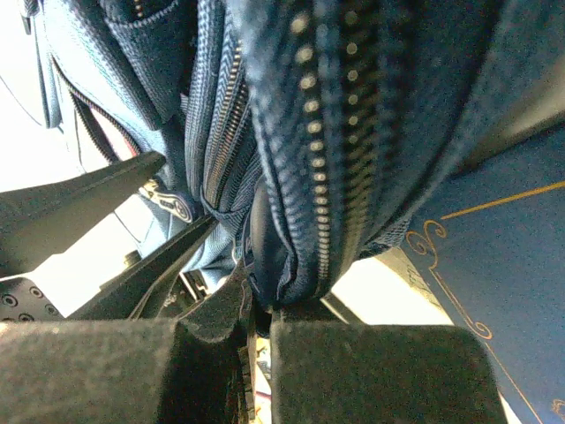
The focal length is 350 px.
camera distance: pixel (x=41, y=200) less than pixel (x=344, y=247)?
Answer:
No.
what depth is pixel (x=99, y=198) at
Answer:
13.8 cm.
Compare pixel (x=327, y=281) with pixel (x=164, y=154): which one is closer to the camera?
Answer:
Pixel (x=327, y=281).
